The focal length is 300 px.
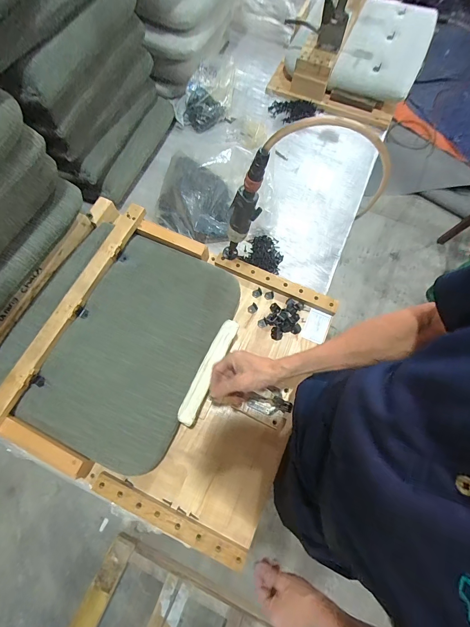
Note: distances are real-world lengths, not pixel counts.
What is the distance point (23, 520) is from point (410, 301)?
192.6 cm

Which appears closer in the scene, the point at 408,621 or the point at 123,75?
the point at 408,621

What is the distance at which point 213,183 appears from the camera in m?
0.724

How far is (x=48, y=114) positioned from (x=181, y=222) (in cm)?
31.9

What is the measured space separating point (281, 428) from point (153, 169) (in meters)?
0.741

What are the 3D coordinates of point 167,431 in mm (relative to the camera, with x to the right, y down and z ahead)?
(-121, 212, 537)

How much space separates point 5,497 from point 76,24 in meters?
1.529

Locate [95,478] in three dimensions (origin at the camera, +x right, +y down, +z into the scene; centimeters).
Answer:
(-25.4, 30.1, 54.7)

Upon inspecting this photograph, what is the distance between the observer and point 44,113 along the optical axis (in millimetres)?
558

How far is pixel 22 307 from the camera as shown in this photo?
61.5cm

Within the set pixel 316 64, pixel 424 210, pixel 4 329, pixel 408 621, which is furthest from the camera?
pixel 424 210

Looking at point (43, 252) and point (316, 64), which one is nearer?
point (43, 252)

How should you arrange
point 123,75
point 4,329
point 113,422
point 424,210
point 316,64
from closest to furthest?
point 113,422
point 4,329
point 123,75
point 316,64
point 424,210

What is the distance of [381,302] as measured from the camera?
149.5 centimetres

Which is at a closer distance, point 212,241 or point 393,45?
point 212,241

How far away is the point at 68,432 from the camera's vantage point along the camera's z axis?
21.07 inches

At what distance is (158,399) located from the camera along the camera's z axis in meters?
0.546

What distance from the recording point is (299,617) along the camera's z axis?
1.427 ft

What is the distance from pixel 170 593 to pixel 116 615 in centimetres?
25.9

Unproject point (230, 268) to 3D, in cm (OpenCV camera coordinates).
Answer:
(-1.0, -10.4, 69.8)

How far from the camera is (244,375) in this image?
0.480 meters

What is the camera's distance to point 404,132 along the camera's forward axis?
1778 mm

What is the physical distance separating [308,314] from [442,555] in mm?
527
